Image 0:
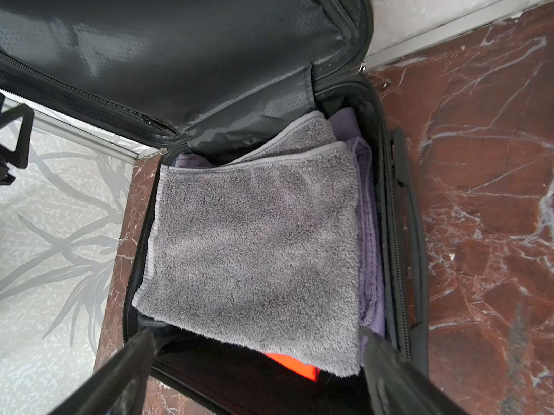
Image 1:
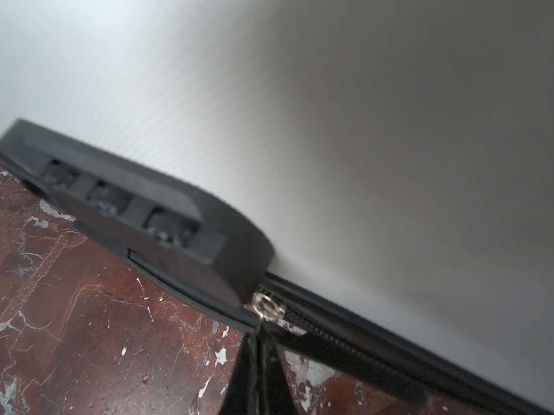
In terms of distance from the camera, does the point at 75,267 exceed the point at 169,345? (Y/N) Y
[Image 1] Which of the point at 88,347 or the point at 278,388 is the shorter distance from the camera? point at 278,388
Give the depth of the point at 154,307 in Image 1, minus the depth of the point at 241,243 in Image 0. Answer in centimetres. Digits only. -6.7
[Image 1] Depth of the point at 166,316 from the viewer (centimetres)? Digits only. 19.2
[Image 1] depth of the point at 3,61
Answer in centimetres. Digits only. 6.3
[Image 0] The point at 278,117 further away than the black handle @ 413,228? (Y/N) Y
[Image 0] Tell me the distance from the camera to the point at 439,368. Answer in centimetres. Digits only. 24.1
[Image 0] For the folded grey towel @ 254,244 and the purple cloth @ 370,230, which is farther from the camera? folded grey towel
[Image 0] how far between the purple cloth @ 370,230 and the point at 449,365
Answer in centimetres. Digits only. 14.6
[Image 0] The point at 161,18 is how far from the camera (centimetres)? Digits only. 20.5
